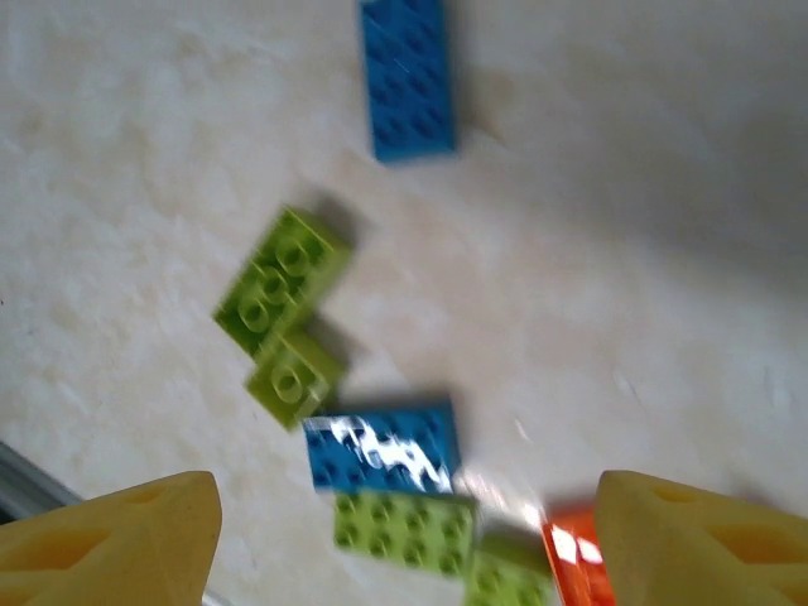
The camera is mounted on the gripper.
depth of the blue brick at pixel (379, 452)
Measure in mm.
207

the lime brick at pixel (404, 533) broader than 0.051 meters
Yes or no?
no

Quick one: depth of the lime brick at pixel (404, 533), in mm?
214

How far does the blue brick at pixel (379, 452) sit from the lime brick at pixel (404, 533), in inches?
1.6

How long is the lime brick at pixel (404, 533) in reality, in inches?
2.4

